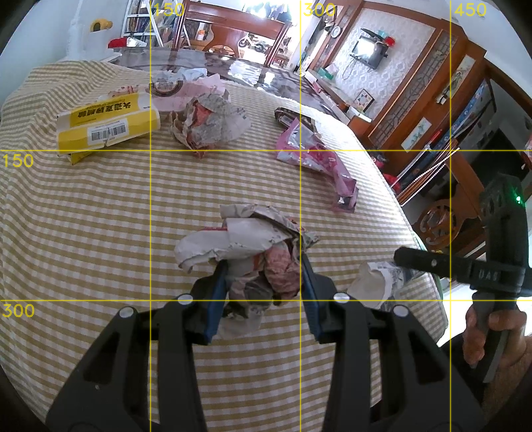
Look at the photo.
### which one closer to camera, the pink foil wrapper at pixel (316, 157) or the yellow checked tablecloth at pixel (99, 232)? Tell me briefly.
The yellow checked tablecloth, it seems.

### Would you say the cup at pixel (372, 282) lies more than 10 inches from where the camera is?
No.

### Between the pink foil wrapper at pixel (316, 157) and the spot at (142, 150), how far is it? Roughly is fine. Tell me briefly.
9 inches

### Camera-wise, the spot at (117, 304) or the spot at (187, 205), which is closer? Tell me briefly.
The spot at (117, 304).

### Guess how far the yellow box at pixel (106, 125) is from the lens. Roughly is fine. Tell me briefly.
Depth: 6 inches.

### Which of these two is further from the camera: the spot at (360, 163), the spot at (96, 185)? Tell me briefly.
That would be the spot at (360, 163).

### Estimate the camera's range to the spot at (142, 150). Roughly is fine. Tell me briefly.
About 7 inches from the camera.

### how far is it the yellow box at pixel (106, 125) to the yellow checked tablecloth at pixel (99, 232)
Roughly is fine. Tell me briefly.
Somewhere around 4 inches.

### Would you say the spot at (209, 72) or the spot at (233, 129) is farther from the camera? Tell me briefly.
The spot at (209, 72) lies farther out.

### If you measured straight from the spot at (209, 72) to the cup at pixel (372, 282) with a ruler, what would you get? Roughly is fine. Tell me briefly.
About 21 inches.

